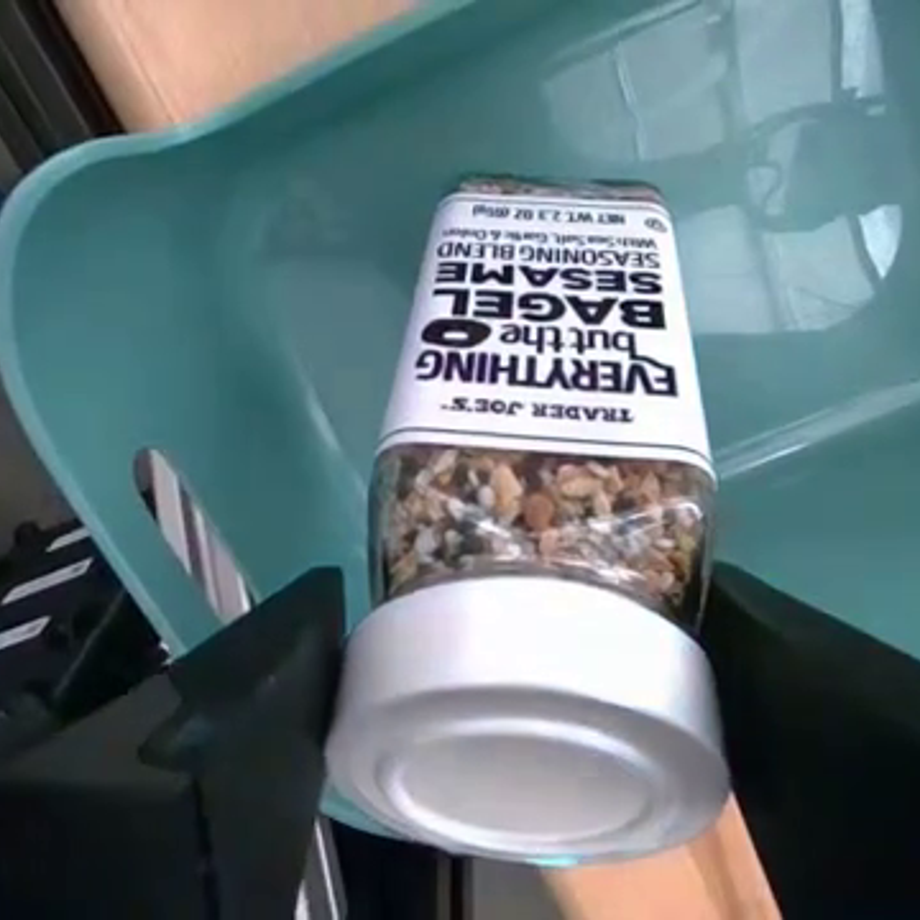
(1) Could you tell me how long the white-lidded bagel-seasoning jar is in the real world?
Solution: Looks like 10.1 centimetres.
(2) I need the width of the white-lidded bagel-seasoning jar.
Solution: It's about 4.0 centimetres across.
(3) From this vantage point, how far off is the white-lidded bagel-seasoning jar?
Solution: About 8.3 centimetres from the camera.
